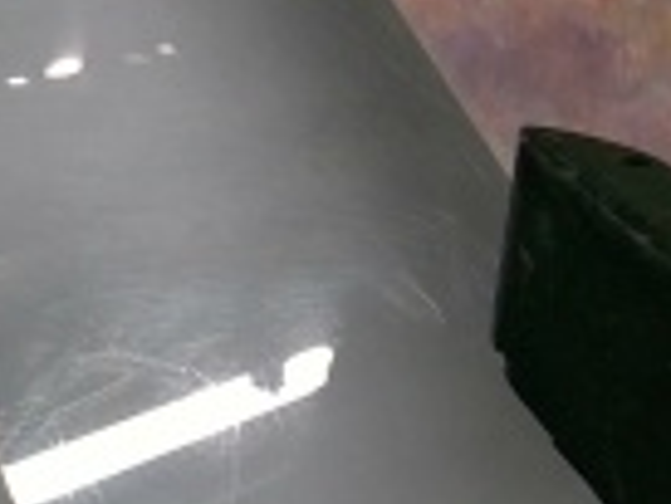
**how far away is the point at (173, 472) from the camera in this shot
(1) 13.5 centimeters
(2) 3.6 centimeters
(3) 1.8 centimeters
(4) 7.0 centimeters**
1

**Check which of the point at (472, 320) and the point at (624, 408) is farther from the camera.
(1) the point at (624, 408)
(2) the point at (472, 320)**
2

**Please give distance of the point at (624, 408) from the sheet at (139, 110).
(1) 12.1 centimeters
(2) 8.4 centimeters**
2

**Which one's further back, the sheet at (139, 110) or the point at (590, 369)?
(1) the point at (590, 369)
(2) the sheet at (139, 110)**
2

